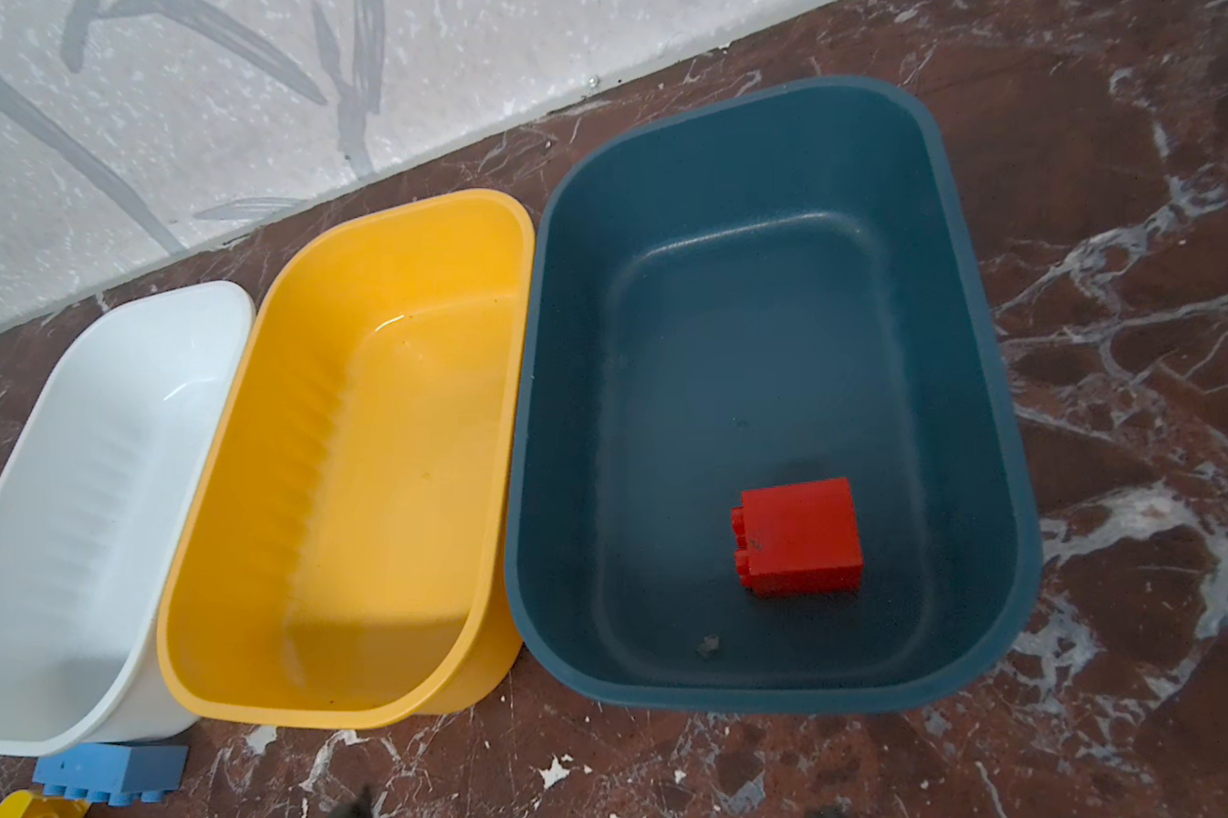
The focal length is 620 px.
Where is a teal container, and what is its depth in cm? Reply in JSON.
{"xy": [728, 328], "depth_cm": 30.3}
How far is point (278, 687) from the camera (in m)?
0.295
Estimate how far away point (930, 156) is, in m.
0.230
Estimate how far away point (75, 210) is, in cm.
52.9
